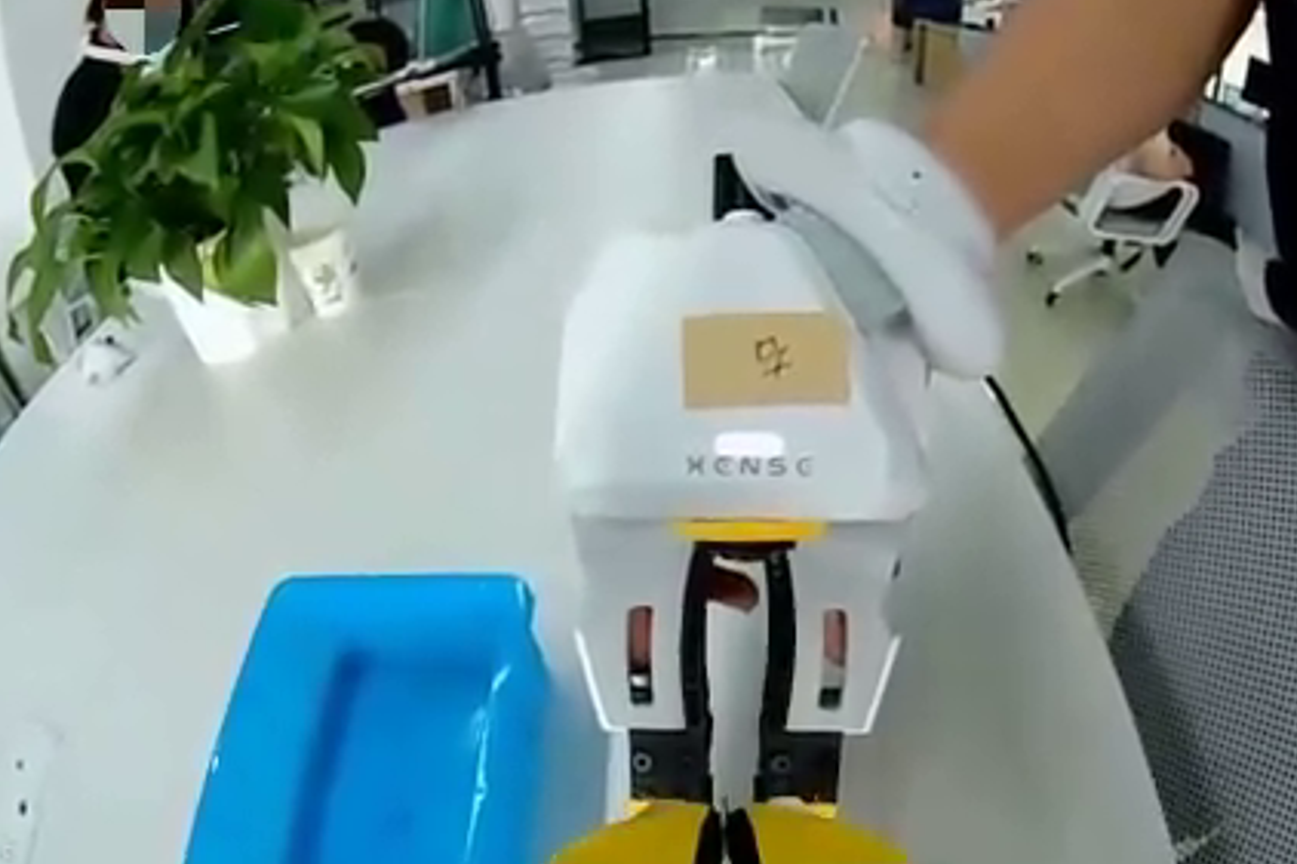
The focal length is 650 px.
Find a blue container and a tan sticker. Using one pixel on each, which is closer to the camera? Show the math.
Blue container: at (364, 847), depth ≈ 20.0 cm
Tan sticker: at (776, 358), depth ≈ 9.3 cm
Compare the depths: 9.3 < 20.0
Answer: tan sticker
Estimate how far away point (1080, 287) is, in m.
1.997
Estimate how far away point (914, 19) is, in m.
3.979
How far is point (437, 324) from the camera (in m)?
0.474
